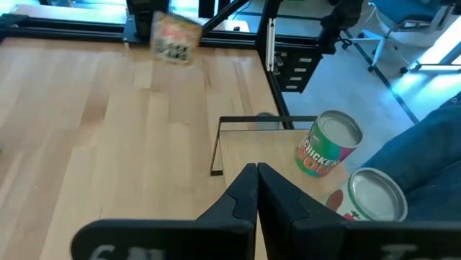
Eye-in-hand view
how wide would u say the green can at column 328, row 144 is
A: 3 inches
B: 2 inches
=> B
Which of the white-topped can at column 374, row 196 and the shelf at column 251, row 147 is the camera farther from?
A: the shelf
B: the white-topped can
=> A
